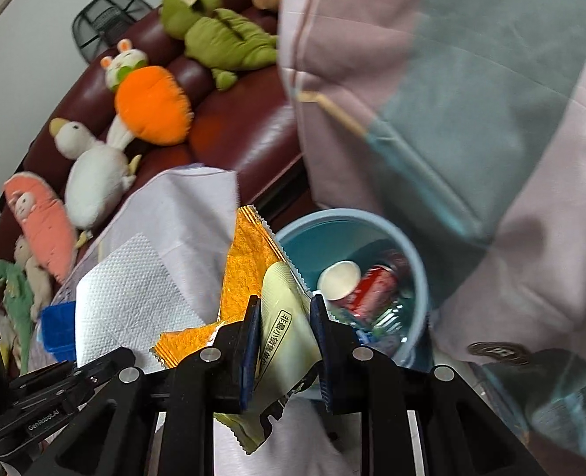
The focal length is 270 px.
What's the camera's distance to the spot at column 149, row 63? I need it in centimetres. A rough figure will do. 75 centimetres.
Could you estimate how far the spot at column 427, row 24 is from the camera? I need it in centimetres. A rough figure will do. 15 centimetres.
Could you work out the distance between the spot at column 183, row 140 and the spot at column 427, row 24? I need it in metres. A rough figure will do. 0.81 metres.
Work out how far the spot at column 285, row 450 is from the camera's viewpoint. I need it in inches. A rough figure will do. 9 inches.
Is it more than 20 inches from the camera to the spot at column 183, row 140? Yes.
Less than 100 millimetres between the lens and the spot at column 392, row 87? No.
